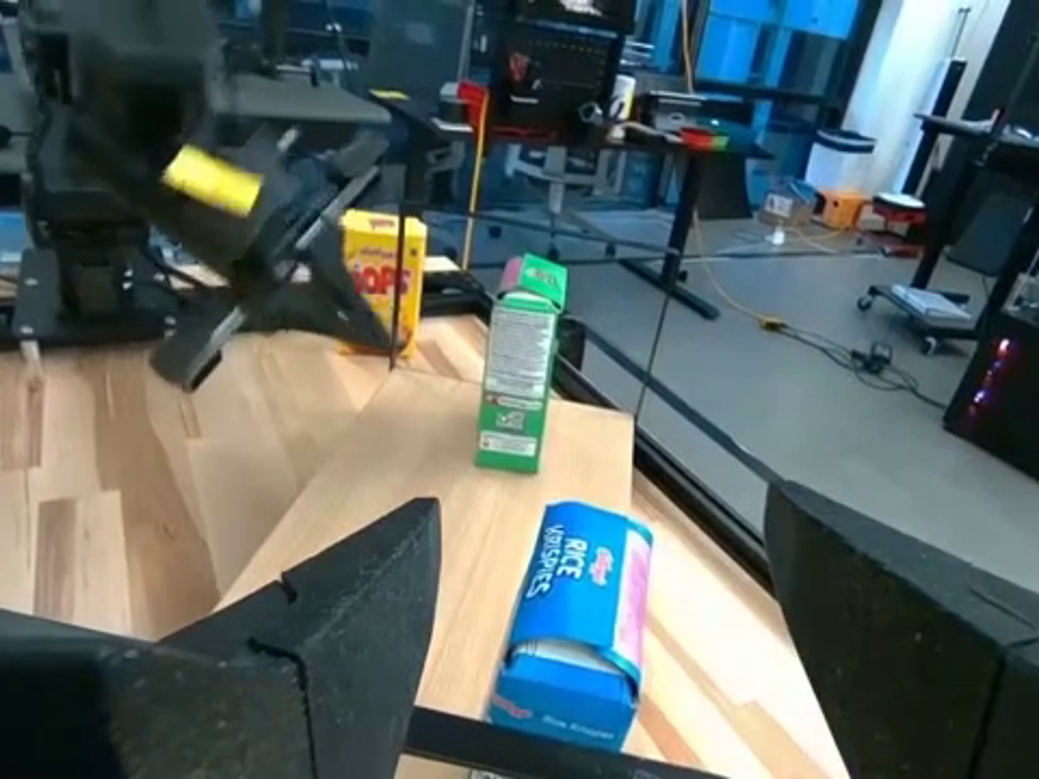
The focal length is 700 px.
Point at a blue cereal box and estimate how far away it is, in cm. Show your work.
Location: (568, 684)
Endpoints: (519, 608), (642, 642)
Apparent span = √((642 - 519)² + (642 - 608)²) = 128 px
Actual span ≈ 3.4 cm
Distance from the camera = focal length × actual span / apparent span = 700 × 3.4 / 128 = 18.6 cm
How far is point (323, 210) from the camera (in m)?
0.402
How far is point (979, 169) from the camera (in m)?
3.545
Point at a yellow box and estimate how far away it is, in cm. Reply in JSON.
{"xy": [366, 228], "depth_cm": 62.1}
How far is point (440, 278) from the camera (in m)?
0.841
